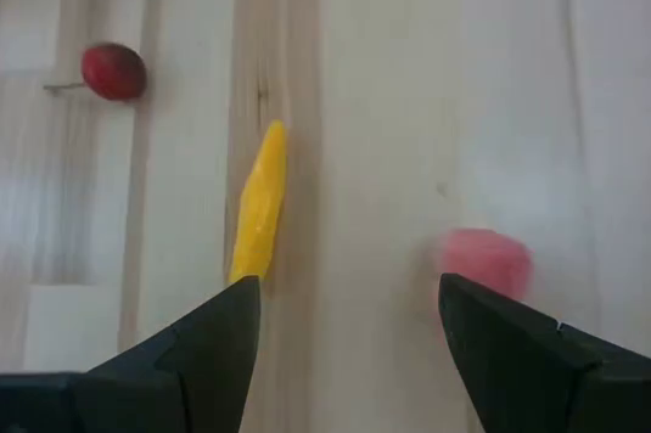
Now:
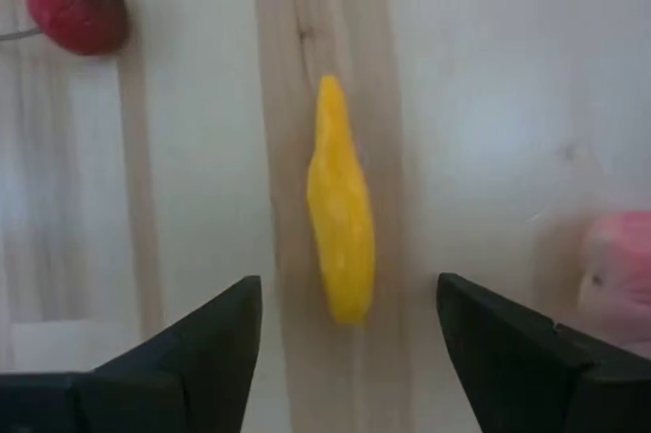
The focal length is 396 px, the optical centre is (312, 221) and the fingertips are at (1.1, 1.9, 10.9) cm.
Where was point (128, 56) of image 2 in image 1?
[143, 104]
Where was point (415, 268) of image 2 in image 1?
[321, 265]
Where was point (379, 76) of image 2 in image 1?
[309, 126]
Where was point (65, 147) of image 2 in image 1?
[91, 166]
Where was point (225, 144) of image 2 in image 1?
[199, 168]
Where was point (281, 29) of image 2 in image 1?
[246, 90]
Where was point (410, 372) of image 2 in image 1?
[312, 350]
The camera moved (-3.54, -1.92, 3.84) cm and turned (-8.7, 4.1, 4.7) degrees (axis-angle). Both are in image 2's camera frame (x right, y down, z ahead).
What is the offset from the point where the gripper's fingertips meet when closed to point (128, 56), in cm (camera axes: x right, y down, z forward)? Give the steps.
Same point in image 1: (143, 104)
Lens distortion: small
Corrected for the turn = (143, 104) rotated by (8.7, -4.1, -4.7) degrees = (85, 47)
Parallax in x = 85 - 128 = -43 px
Pixels from centre = 85 - 312 = -227 px
Depth = (focal length × move right - pixels from centre × move ahead) / parallax = (396 × (-3.54) - (-227) × 3.84) / (-43) = (-1401.84 - (-871.68)) / (-43) = -530.16 / (-43) = 12.3 cm
Right of the camera = (x - centre x) × depth / focal length = (128 - 312) × 12.3 / 396 = -5.7 cm
Down from the camera = (y - centre y) × depth / focal length = (56 - 221) × 12.3 / 396 = -5.1 cm
Offset = (right, down, depth) - fingertips = (-5.7, -5.1, 12.3) - (1.1, 1.9, 10.9) = (-6.8, -7.0, 1.4) cm
Between the fingers? no
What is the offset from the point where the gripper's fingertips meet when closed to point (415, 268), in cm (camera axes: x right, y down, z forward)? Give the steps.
Same point in image 1: (321, 265)
Lens distortion: small
Corrected for the turn = (321, 265) rotated by (8.7, -4.1, -4.7) degrees = (294, 205)
Parallax in x = 294 - 415 = -121 px
Pixels from centre = 294 - 312 = -18 px
Depth = (focal length × move right - pixels from centre × move ahead) / parallax = (396 × (-3.54) - (-18) × 3.84) / (-121) = (-1401.84 - (-69.12)) / (-121) = -1332.72 / (-121) = 11.0 cm
Right of the camera = (x - centre x) × depth / focal length = (415 - 312) × 11.0 / 396 = 2.9 cm
Down from the camera = (y - centre y) × depth / focal length = (268 - 221) × 11.0 / 396 = 1.3 cm
Offset = (right, down, depth) - fingertips = (2.9, 1.3, 11.0) - (1.1, 1.9, 10.9) = (1.8, -0.6, 0.1) cm
Between the fingers? yes
